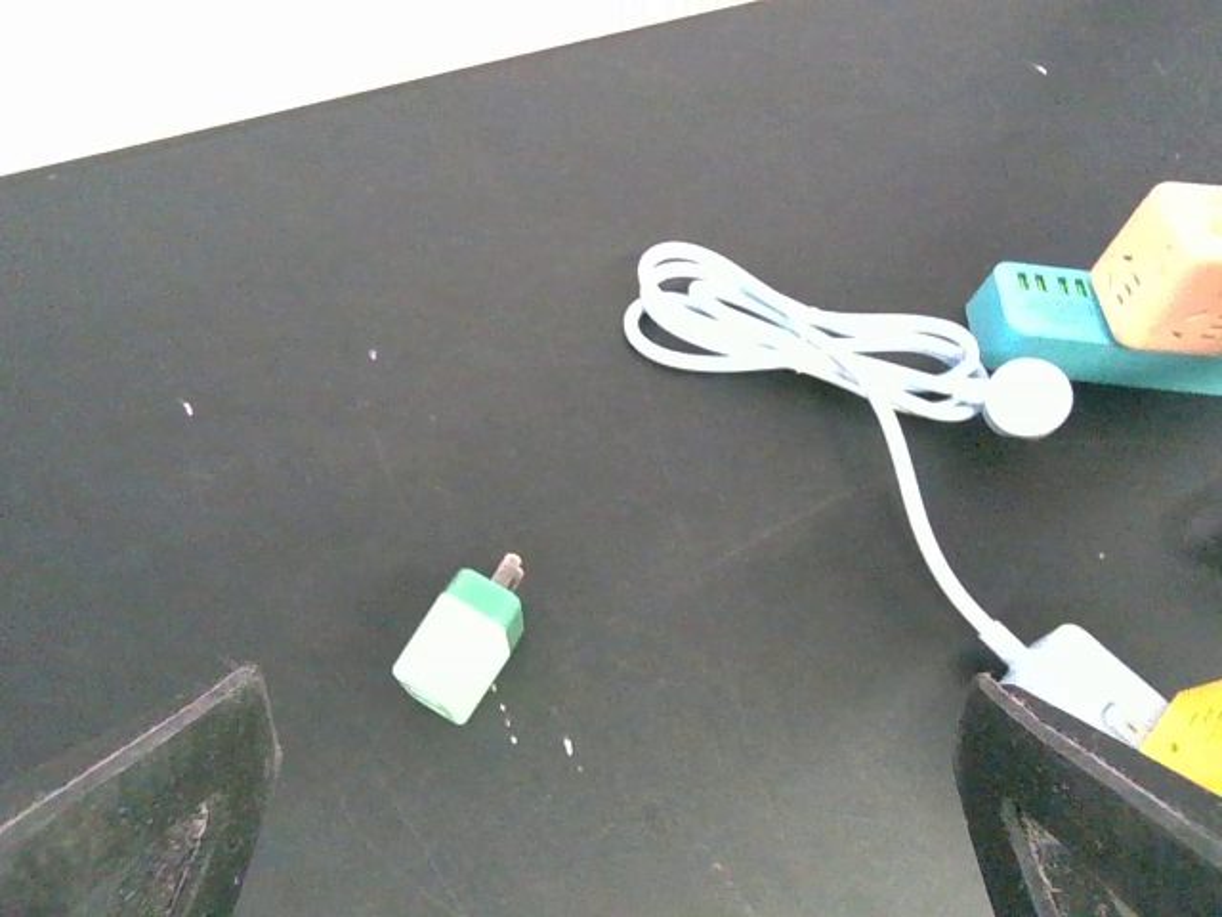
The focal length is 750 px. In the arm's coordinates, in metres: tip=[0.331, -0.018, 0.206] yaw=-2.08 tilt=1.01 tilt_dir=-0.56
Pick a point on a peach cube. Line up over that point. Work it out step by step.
Peach cube: pixel (1171, 268)
Where the gripper would land: (573, 856)
Offset right in the picture ≈ 0.252 m
Offset up in the picture ≈ 0.229 m
Picture right, in the arm's axes = (cos(yaw), sin(yaw)) = (cos(-2.08), sin(-2.08)) = (-0.487, -0.873)
Picture up, in the arm's axes = (-sin(yaw), cos(yaw)) = (0.873, -0.487)
Move = offset right × picture right + offset up × picture up = 0.252 × (-0.487, -0.873) + 0.229 × (0.873, -0.487) = (0.077, -0.332) m
New position = tip + move = (0.331, -0.018) + (0.077, -0.332) = (0.408, -0.350) m
Length of the move = √(0.077² + (-0.332)²) = 0.341 m
Lined up before moving (within 0.02 m)? 0.341 ≥ 0.02, so no
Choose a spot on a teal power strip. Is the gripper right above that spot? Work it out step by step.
Teal power strip: pixel (1041, 314)
Where the gripper would land: (573, 856)
Offset right in the picture ≈ 0.222 m
Offset up in the picture ≈ 0.242 m
Picture right, in the arm's axes = (cos(yaw), sin(yaw)) = (cos(-2.08), sin(-2.08)) = (-0.487, -0.873)
Picture up, in the arm's axes = (-sin(yaw), cos(yaw)) = (0.873, -0.487)
Move = offset right × picture right + offset up × picture up = 0.222 × (-0.487, -0.873) + 0.242 × (0.873, -0.487) = (0.103, -0.312) m
New position = tip + move = (0.331, -0.018) + (0.103, -0.312) = (0.434, -0.330) m
Length of the move = √(0.103² + (-0.312)²) = 0.329 m
Lined up (within 0.02 m)? 0.329 ≥ 0.02, so no
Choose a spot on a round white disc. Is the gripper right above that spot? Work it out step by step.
Round white disc: pixel (1032, 398)
Where the gripper would land: (573, 856)
Offset right in the picture ≈ 0.204 m
Offset up in the picture ≈ 0.191 m
Picture right, in the arm's axes = (cos(yaw), sin(yaw)) = (cos(-2.08), sin(-2.08)) = (-0.487, -0.873)
Picture up, in the arm's axes = (-sin(yaw), cos(yaw)) = (0.873, -0.487)
Move = offset right × picture right + offset up × picture up = 0.204 × (-0.487, -0.873) + 0.191 × (0.873, -0.487) = (0.067, -0.271) m
New position = tip + move = (0.331, -0.018) + (0.067, -0.271) = (0.398, -0.289) m
Length of the move = √(0.067² + (-0.271)²) = 0.279 m
Lined up (within 0.02 m)? 0.279 ≥ 0.02, so no
